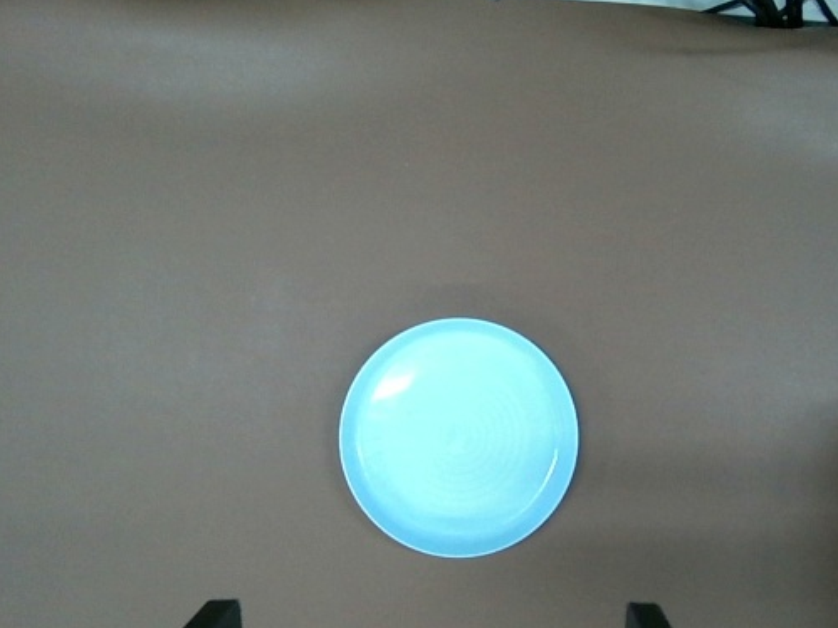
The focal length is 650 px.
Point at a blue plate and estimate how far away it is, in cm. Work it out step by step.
Position in the image: (459, 415)
Edges: (340, 438), (578, 438)
Size in the image = 578 - 340 = 238 px
Physical size ~ 18.5 cm
Distance = focal length * physical size / size in the image = 650 * 18.5 / 238 = 50.5 cm
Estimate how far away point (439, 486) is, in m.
0.52
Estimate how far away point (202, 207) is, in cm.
52.5
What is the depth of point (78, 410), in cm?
51.8
